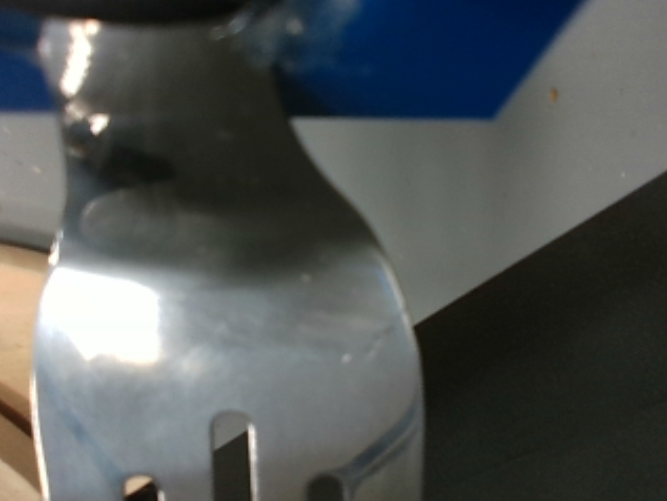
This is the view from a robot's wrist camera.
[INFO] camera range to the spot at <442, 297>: 19.8cm
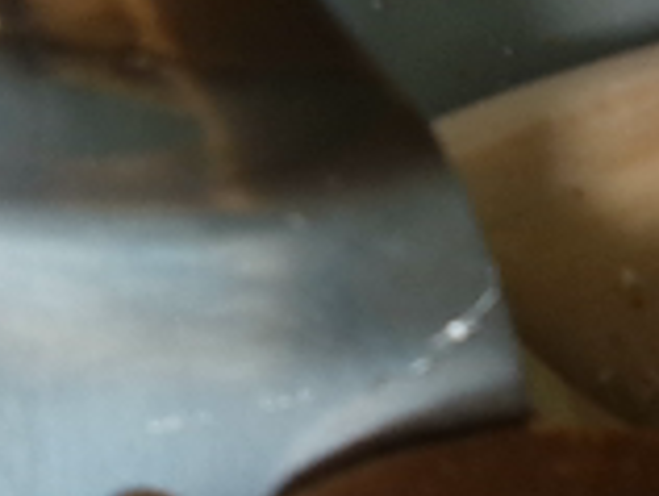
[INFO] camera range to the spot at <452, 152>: 9.7cm
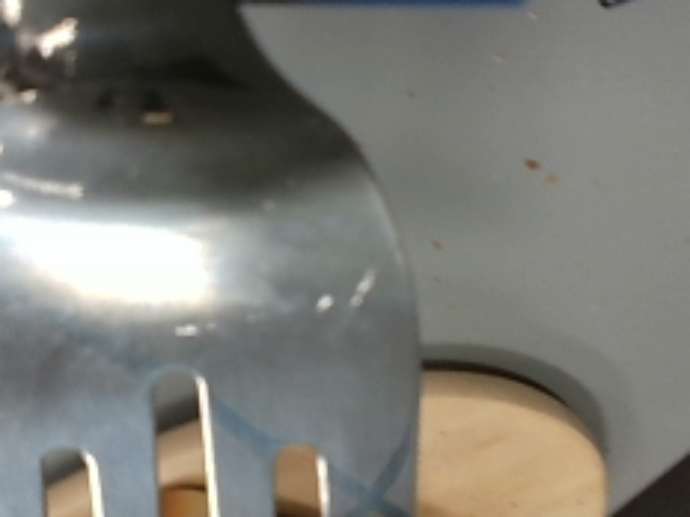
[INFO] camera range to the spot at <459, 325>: 21.7cm
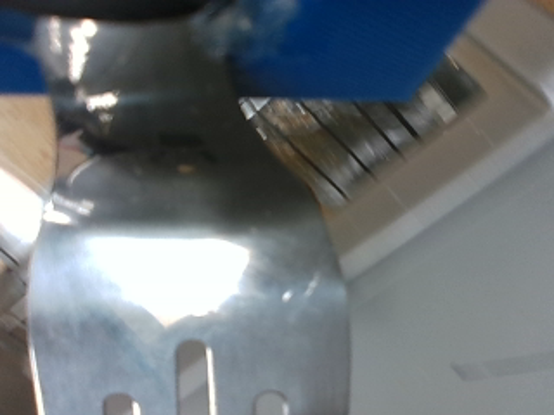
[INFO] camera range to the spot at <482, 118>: 15.7cm
